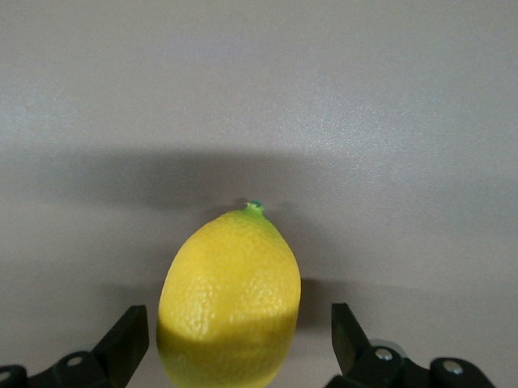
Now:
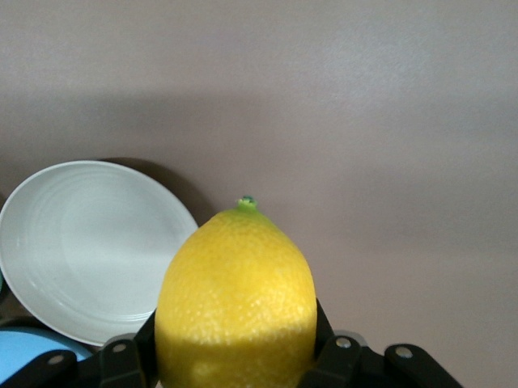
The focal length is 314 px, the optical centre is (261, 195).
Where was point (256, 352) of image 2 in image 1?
moved
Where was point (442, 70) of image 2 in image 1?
[100, 103]
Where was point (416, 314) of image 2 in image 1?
out of view
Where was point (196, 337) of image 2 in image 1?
moved
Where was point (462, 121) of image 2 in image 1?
[143, 182]
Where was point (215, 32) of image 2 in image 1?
out of view
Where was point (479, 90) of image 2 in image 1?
[161, 136]
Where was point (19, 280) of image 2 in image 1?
out of view
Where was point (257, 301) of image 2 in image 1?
moved
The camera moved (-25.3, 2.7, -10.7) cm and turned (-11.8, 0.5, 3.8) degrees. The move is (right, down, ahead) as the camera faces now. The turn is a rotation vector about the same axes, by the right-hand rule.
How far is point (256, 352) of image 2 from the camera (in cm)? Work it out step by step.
Match in image 1: it moved, so can't triangulate
Depth by eye ≈ 10.3 cm
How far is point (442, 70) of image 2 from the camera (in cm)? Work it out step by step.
Match in image 1: (100, 103)
Lens distortion: small
Corrected for the turn = (100, 103) rotated by (11.8, -0.5, -3.8) degrees = (74, 39)
Shift in x = 74 - 442 = -368 px
Pixels from centre = 74 - 261 = -187 px
Depth = (focal length · move right - pixels from centre · move ahead) / shift = (314 · (-25.3) - (-187) · (-10.7)) / (-368) = (-7944.2 - 2000.9) / (-368) = -9945.1 / (-368) = 27.0 cm
